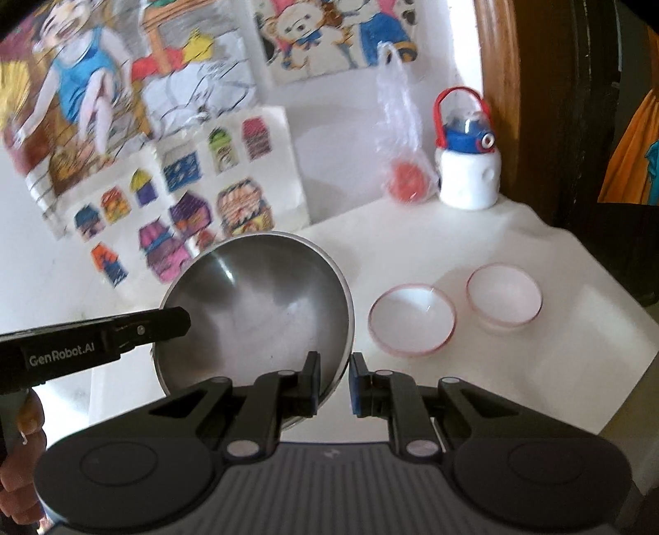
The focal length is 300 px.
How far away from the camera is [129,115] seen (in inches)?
11.29

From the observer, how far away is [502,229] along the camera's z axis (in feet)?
1.322

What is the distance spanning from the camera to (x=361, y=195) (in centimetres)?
51.3

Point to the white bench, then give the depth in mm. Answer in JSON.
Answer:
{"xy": [536, 371], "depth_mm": 249}

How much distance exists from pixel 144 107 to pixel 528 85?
1.872 ft

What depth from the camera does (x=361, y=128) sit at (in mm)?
439

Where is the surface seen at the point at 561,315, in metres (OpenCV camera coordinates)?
(0.266, 0.035, 0.282)

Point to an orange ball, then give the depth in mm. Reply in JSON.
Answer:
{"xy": [406, 185], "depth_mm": 456}

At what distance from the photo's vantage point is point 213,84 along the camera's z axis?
31.5cm

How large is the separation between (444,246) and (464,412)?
1.211 feet

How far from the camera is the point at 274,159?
1.374ft

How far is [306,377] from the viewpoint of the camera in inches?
4.05

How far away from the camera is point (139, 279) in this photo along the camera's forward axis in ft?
1.413

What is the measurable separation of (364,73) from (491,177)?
0.252m

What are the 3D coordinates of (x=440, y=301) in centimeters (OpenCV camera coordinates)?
(11.1, 1.7, 30.1)

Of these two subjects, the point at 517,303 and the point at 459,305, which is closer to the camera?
the point at 517,303

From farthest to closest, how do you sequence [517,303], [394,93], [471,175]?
[471,175]
[394,93]
[517,303]

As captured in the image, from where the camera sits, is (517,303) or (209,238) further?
(209,238)

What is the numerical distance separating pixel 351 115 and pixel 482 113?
0.202 meters
